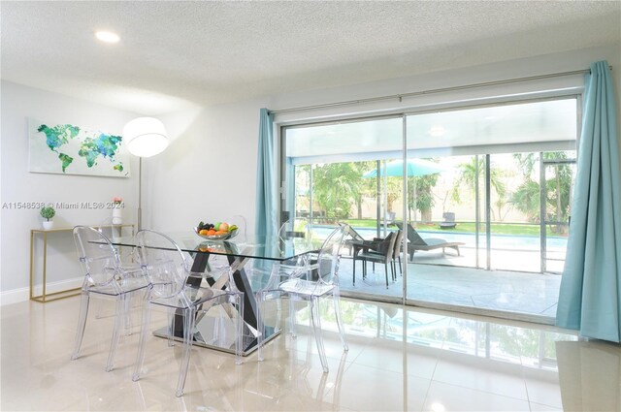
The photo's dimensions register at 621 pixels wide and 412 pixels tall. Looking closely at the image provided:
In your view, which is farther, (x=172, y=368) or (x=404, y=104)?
(x=404, y=104)

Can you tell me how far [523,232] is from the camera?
350cm

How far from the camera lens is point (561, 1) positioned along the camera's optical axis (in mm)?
2434

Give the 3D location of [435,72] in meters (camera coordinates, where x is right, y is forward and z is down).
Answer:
(1.32, 3.67, -1.41)

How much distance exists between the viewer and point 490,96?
3.45 metres

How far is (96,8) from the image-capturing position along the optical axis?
2.49 meters

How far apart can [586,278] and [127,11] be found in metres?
4.18

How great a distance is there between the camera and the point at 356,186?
4262mm

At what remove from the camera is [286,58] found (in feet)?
11.1

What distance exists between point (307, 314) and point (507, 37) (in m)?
3.14

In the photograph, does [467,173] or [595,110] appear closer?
[595,110]

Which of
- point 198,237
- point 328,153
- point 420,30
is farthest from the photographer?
point 328,153

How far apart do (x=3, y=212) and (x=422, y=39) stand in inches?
186

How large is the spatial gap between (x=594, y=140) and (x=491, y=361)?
2034mm

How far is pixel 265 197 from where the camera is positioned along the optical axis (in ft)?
14.4

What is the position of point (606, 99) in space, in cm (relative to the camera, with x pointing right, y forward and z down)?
(248, 292, -89)

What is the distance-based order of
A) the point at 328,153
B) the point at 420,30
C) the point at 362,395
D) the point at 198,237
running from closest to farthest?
the point at 362,395
the point at 420,30
the point at 198,237
the point at 328,153

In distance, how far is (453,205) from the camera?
12.4 feet

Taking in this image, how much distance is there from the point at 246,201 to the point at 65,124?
2477 mm

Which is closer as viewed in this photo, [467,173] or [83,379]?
[83,379]

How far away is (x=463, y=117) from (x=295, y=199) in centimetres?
221

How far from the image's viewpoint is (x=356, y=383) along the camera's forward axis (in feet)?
7.25

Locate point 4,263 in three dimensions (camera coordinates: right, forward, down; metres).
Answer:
(-3.44, 3.92, 0.64)
